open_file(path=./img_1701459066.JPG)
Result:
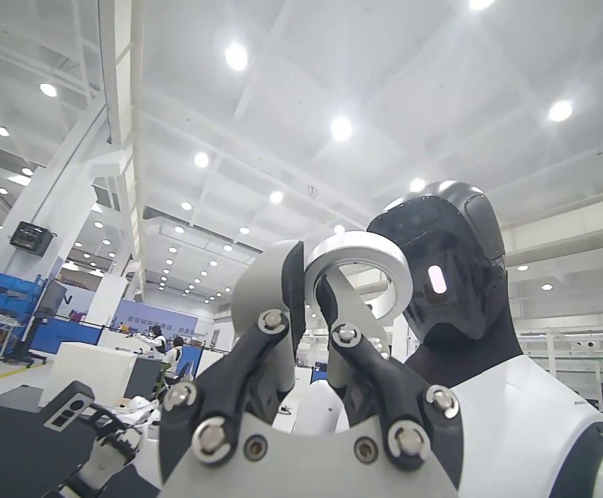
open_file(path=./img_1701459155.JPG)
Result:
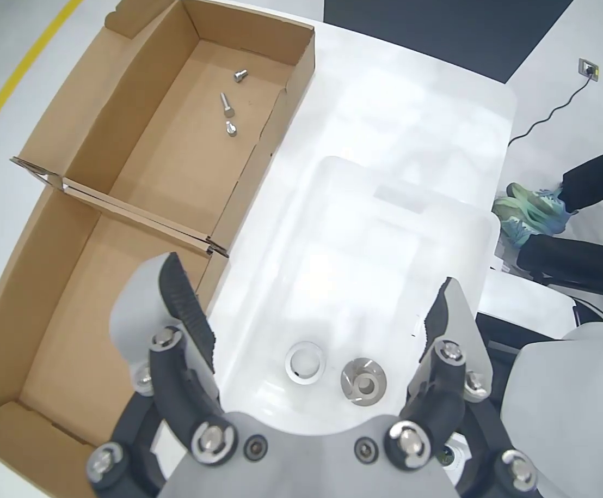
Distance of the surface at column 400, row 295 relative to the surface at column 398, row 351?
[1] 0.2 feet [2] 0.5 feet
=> 1
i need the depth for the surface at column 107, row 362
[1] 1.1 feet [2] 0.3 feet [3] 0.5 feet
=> 1
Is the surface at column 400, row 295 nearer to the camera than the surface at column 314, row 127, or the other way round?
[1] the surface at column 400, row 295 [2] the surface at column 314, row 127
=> 1
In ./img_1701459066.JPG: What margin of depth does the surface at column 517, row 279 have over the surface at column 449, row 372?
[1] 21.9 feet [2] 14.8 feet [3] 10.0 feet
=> 2
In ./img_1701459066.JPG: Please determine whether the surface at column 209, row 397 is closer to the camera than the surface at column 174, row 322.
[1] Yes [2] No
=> 1
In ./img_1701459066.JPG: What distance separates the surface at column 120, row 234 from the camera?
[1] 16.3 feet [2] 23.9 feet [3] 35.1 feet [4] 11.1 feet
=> 2
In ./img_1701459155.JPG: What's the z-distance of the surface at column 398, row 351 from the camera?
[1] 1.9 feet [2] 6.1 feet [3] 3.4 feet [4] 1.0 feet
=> 4
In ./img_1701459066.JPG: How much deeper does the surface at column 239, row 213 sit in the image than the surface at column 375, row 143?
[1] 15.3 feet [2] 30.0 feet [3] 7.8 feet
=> 3
